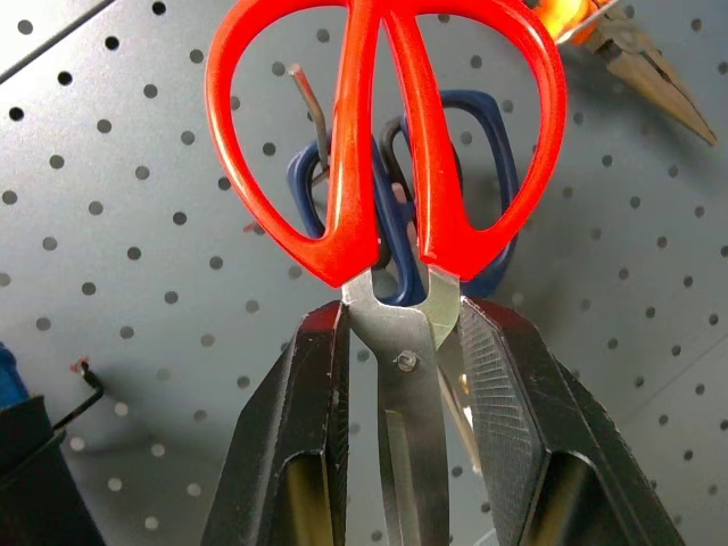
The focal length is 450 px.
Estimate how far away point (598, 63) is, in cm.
20.4
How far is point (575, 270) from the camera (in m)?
0.211
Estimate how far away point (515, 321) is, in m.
0.087
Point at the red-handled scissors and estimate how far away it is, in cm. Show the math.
Pixel: (451, 245)
Edge pixels: (215, 143), (560, 143)
Size in the image = 560 - 215 = 345 px
True size ≈ 8.2 cm
Depth = focal length · true size / size in the image = 450 · 8.2 / 345 = 10.7 cm
